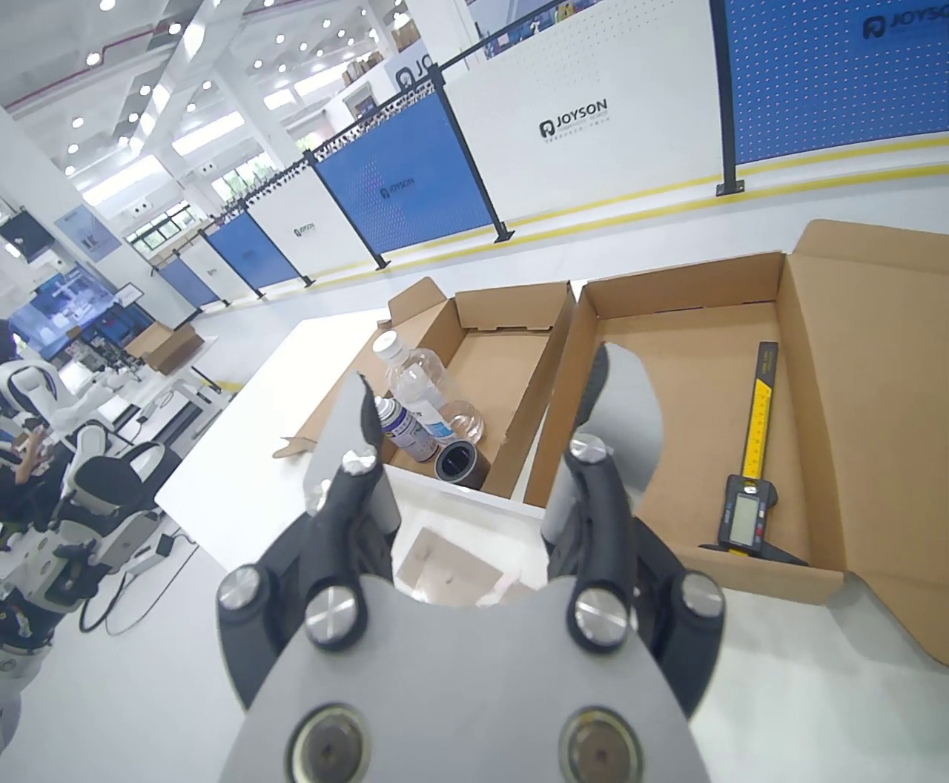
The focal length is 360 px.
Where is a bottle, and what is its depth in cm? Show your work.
Pixel: (420, 382)
Edge pixels: (404, 406), (447, 374)
Size in the image = √((447 − 404)² + (406 − 374)²) = 54 px
True size ≈ 6.2 cm
Depth = focal length × true size / size in the image = 360 × 6.2 / 54 = 41.3 cm
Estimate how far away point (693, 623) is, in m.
0.06
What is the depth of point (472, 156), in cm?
239.7
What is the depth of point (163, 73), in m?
4.02
